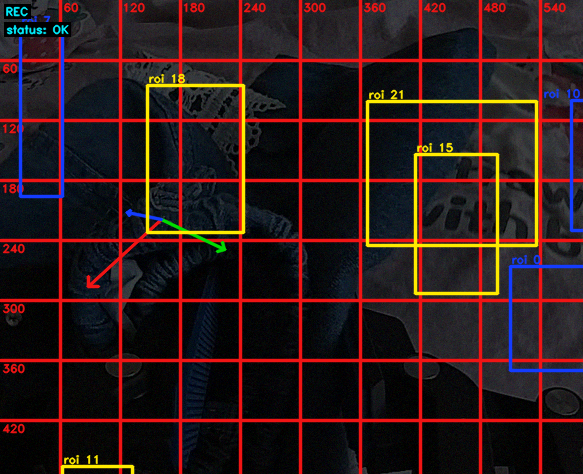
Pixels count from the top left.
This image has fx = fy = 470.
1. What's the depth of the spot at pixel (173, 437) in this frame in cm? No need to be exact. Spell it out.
Seven centimetres
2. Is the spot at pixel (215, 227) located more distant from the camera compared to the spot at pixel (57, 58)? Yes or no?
No
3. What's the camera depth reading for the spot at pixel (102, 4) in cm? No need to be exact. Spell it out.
Forty-nine centimetres
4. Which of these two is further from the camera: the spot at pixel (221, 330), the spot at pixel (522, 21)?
The spot at pixel (522, 21)
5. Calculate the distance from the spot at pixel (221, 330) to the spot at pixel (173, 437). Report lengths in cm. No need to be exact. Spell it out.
Four centimetres
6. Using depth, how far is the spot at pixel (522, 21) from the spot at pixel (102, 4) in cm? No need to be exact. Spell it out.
Forty-seven centimetres
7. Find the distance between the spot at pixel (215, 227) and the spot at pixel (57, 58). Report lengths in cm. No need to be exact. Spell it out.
Fifty centimetres
